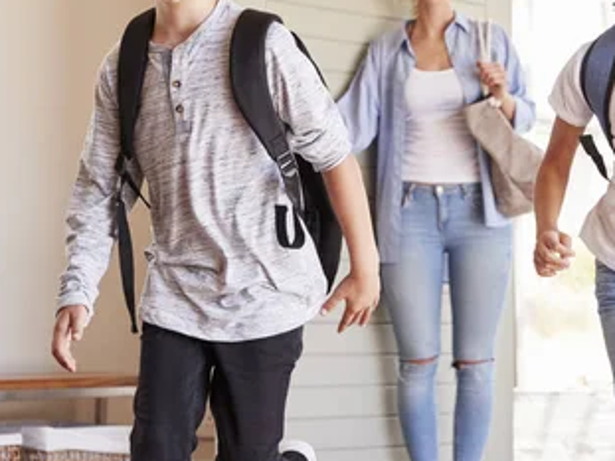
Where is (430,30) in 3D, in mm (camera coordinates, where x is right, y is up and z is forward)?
(338, 551, 4180)

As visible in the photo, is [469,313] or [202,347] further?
[469,313]

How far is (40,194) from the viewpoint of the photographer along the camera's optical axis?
4.65 metres

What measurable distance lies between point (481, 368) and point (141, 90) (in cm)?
200

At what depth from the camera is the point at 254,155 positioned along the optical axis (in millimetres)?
2314

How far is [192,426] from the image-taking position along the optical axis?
227 cm

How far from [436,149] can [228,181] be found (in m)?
1.86

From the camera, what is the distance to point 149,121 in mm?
2346

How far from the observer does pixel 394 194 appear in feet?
13.4

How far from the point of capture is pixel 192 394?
227cm

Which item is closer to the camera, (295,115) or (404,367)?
(295,115)

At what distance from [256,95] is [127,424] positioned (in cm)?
272

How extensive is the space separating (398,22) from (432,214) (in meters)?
0.62

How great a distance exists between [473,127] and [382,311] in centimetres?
59

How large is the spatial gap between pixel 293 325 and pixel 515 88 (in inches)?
80.6

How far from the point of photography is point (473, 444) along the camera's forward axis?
13.5 ft

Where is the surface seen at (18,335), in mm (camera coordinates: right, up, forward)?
(-872, -317, 4568)

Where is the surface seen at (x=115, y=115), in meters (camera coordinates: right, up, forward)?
(-0.30, 0.18, 2.40)

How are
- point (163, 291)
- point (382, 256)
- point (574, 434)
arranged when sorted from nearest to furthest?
point (163, 291)
point (382, 256)
point (574, 434)

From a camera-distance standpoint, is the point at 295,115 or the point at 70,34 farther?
the point at 70,34

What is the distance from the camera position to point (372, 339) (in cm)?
427

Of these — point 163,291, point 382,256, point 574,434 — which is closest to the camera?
point 163,291

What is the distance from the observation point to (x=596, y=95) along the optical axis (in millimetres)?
2598
